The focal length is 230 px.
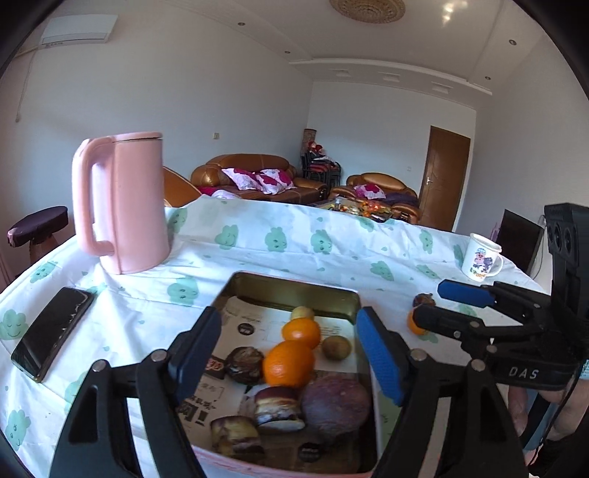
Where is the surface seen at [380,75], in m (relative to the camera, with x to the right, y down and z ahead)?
(1.700, -3.228, 2.925)

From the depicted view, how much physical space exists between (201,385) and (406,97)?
5004mm

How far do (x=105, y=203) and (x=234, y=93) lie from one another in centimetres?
318.8

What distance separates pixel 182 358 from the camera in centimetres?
7.2

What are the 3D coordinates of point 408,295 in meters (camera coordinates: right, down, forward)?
(0.198, 0.072, 0.329)

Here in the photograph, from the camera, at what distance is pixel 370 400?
4.93 inches

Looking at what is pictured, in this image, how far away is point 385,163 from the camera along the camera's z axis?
12.732ft

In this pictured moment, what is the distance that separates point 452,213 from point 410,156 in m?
1.39

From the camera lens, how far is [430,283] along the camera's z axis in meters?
0.35

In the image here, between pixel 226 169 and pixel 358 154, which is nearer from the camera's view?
pixel 226 169

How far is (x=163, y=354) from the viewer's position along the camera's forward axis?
0.238ft

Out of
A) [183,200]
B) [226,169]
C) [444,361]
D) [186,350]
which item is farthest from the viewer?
[226,169]

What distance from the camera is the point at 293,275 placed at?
0.34 metres

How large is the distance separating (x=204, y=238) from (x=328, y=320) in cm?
28.5

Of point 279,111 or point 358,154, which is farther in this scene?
point 358,154

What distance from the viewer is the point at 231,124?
8.964 ft

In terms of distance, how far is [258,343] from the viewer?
0.22m

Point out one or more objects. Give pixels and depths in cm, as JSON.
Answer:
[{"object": "tin", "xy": [295, 294], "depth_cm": 26.4}]
